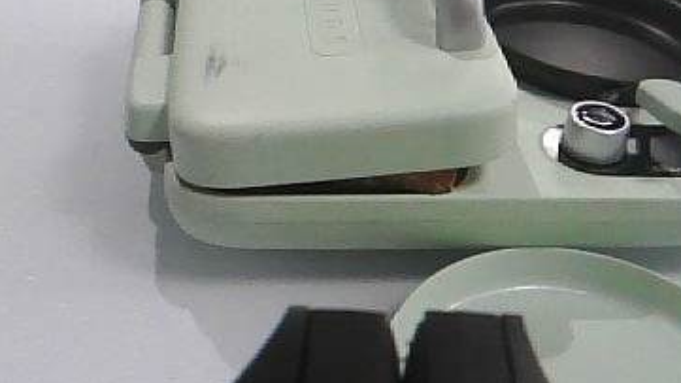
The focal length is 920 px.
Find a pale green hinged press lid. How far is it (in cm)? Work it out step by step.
Pixel: (336, 55)
Opposite edges: (170, 55), (487, 24)
Size in pixels = √((487 - 170)² + (55 - 24)²) = 319 px
Real size ≈ 15.5 cm
Depth = focal length · real size / size in pixels = 920 · 15.5 / 319 = 44.7 cm
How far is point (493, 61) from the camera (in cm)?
43.9
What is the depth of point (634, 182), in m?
0.465
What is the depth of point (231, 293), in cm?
45.1
